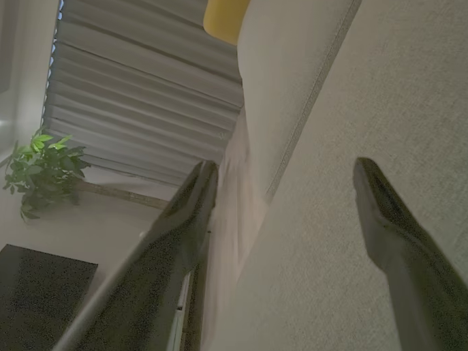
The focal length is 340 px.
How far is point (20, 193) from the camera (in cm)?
306.9
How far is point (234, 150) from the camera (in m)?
3.424
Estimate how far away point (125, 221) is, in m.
3.328
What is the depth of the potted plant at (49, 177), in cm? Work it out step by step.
Actual span ≈ 63.4 cm
Edges: (29, 144), (65, 202)
Apparent span = √((65 - 29)² + (202 - 144)²) = 68 px
Depth = focal length × actual span / apparent span = 340 × 63.4 / 68 = 317.0 cm
